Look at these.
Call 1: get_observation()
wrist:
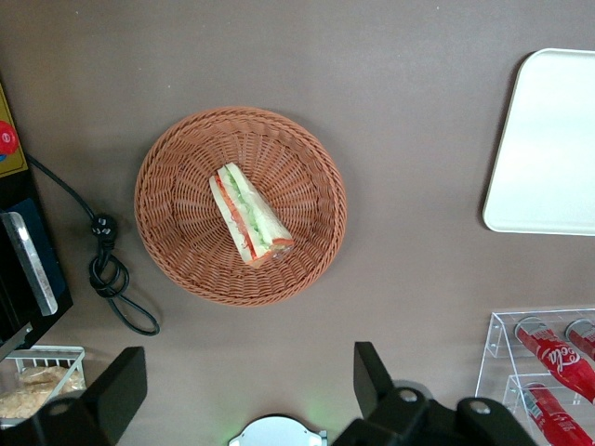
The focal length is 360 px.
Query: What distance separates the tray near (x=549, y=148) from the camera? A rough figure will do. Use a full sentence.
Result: The tray near (x=549, y=148) is at a depth of 54 cm.
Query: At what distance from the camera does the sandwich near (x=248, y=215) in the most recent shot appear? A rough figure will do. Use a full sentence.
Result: The scene depth at the sandwich near (x=248, y=215) in the most recent shot is 46 cm.
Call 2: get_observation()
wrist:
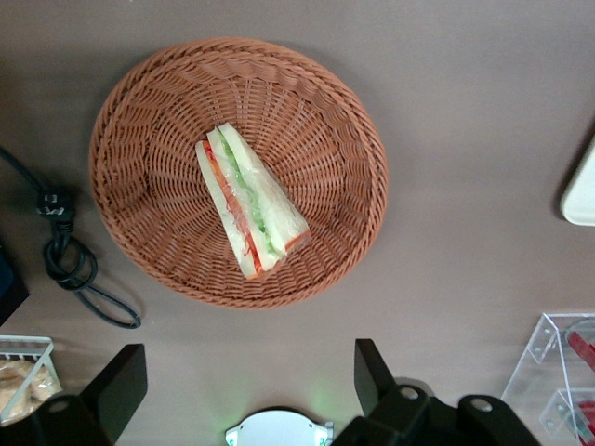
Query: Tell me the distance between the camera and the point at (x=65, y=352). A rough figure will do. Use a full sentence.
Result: The picture puts the point at (x=65, y=352) at a depth of 56 cm.
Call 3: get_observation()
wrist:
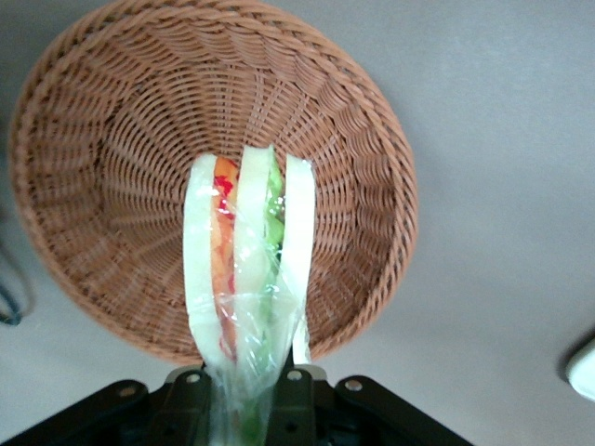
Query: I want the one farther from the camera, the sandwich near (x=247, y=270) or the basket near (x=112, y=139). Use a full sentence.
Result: Given the sandwich near (x=247, y=270) and the basket near (x=112, y=139), the farther one from the lens is the basket.
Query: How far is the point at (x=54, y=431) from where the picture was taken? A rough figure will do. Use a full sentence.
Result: From the look of it, the point at (x=54, y=431) is 9 cm from the camera.
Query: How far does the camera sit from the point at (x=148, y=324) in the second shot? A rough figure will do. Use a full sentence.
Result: From the lens, the point at (x=148, y=324) in the second shot is about 53 cm away.
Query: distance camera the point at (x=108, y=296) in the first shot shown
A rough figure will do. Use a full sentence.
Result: In camera coordinates, the point at (x=108, y=296) in the first shot shown has a depth of 58 cm.
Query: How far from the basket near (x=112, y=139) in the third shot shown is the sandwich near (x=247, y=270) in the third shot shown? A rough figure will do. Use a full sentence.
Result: Between the sandwich near (x=247, y=270) in the third shot shown and the basket near (x=112, y=139) in the third shot shown, the distance is 22 cm.
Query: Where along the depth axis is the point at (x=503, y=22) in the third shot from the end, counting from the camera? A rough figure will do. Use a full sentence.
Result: Looking through the camera, the point at (x=503, y=22) in the third shot from the end is about 48 cm away.
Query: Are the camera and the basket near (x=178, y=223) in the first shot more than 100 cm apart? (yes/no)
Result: No
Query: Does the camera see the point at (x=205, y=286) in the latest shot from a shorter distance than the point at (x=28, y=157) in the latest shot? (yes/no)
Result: Yes
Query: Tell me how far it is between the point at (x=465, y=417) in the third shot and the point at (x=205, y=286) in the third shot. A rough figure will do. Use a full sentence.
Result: The real-world distance between the point at (x=465, y=417) in the third shot and the point at (x=205, y=286) in the third shot is approximately 41 cm.
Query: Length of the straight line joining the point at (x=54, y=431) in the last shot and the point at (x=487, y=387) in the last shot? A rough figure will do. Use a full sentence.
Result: distance from the point at (x=54, y=431) in the last shot to the point at (x=487, y=387) in the last shot is roughly 42 cm
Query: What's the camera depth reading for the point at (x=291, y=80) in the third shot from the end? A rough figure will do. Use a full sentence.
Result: From where the picture was taken, the point at (x=291, y=80) in the third shot from the end is about 49 cm away.
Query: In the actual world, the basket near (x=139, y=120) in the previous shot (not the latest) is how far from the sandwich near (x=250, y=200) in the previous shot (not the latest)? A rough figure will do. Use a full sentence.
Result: In the real scene, the basket near (x=139, y=120) in the previous shot (not the latest) and the sandwich near (x=250, y=200) in the previous shot (not the latest) are separated by 14 cm, point to point.
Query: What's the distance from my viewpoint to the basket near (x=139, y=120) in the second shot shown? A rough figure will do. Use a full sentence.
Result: The z-distance from the camera to the basket near (x=139, y=120) in the second shot shown is 34 cm.
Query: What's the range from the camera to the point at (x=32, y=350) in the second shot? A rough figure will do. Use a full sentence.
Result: From the lens, the point at (x=32, y=350) in the second shot is about 52 cm away.
